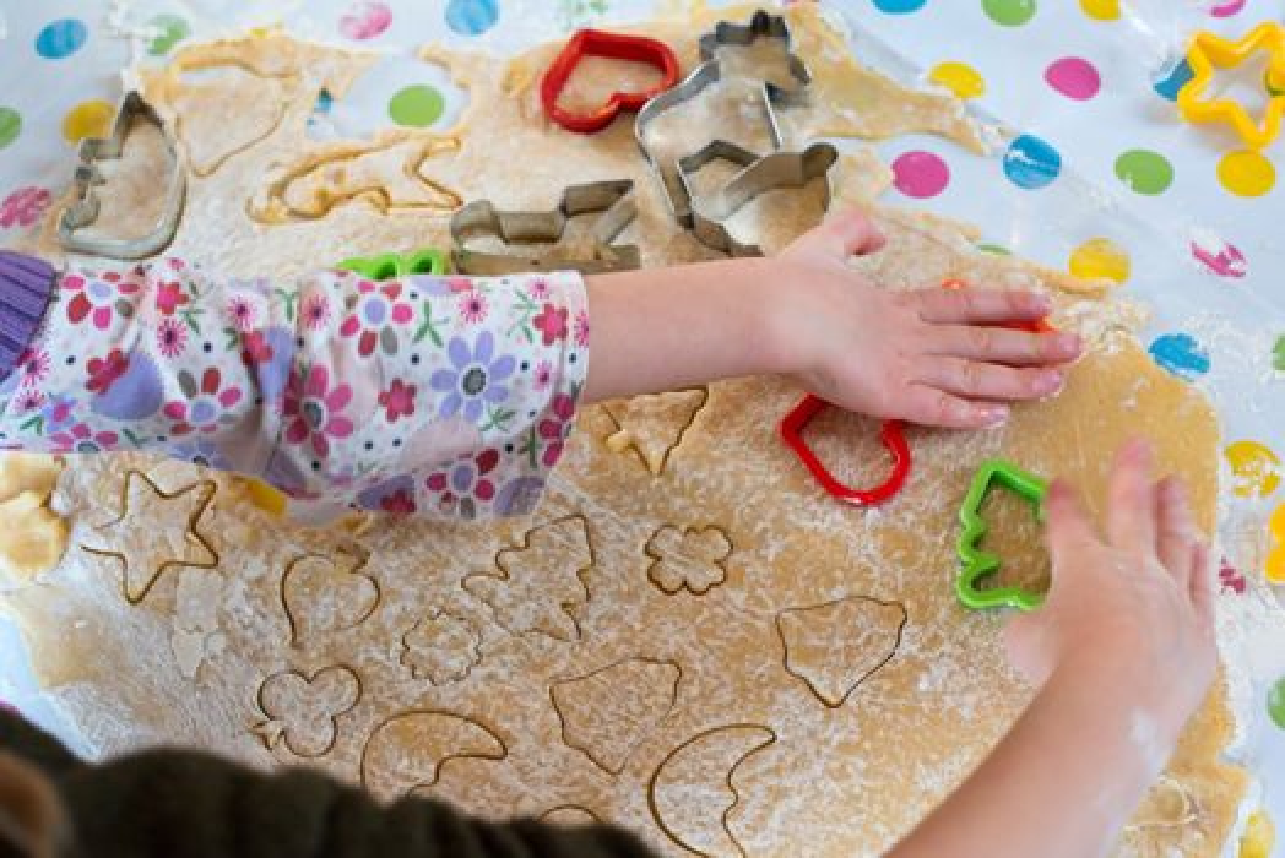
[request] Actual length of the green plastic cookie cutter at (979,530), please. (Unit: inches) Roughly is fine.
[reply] Maybe 2 in.
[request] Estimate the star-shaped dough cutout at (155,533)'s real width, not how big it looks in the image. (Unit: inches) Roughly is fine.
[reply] It measures about 2 in.
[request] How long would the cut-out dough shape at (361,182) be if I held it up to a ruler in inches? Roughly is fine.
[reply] I'd say 3 in.
